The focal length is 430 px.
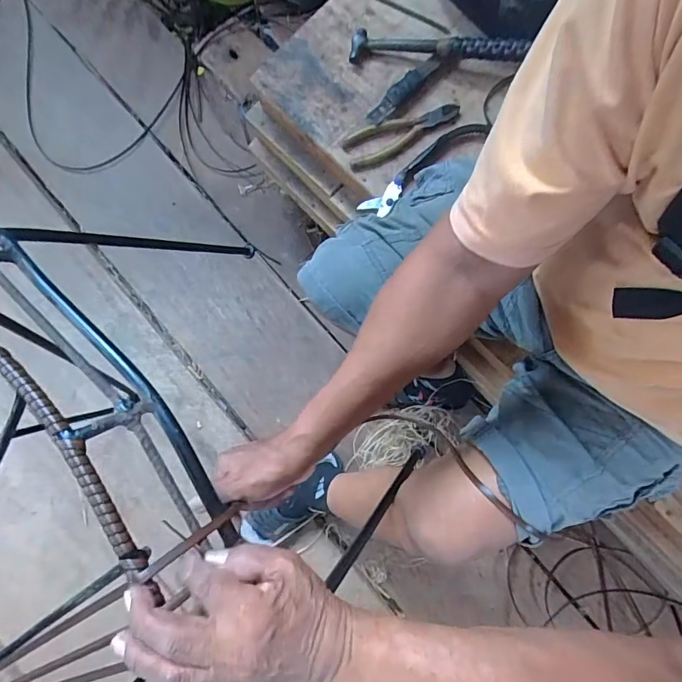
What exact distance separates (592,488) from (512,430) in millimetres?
91

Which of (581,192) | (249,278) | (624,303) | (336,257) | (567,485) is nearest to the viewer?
(581,192)

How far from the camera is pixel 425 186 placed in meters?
0.54

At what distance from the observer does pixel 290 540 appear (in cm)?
84.6

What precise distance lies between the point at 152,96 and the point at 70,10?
0.34 metres

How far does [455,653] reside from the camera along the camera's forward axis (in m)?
0.28

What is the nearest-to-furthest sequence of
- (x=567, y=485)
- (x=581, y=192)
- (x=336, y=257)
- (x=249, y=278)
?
(x=581, y=192) → (x=567, y=485) → (x=336, y=257) → (x=249, y=278)

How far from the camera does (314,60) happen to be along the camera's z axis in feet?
2.09

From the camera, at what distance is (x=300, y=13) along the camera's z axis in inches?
41.78

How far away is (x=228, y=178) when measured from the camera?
0.99 meters

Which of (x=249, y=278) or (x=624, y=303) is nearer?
(x=624, y=303)

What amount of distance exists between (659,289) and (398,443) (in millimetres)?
558

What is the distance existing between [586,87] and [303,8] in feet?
3.66

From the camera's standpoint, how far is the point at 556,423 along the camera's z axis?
46.0 cm

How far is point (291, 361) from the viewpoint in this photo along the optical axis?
0.90m

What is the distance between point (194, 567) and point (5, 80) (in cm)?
129.2

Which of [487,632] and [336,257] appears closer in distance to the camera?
[487,632]

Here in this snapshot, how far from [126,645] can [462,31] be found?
2.531 ft

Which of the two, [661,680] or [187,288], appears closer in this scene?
[661,680]

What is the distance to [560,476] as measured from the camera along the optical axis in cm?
43.8

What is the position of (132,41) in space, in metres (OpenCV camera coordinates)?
(-0.537, -0.771, 1.107)

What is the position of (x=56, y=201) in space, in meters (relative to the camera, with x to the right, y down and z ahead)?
(-0.654, -0.321, 0.989)

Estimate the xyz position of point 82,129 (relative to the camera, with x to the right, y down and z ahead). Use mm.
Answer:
(-613, -501, 1022)
